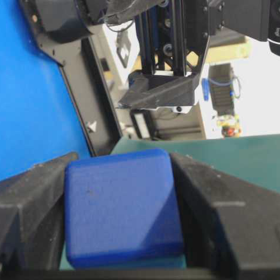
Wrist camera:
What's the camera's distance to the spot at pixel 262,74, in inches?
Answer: It's about 92.9 in away.
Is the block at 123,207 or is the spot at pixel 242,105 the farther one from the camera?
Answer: Looks like the spot at pixel 242,105.
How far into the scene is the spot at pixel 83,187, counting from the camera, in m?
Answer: It's about 0.118 m away.
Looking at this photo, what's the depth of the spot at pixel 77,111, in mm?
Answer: About 775 mm.
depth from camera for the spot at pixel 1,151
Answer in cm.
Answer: Roughly 56.2 cm from the viewpoint.
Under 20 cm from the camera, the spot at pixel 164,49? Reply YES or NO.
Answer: NO
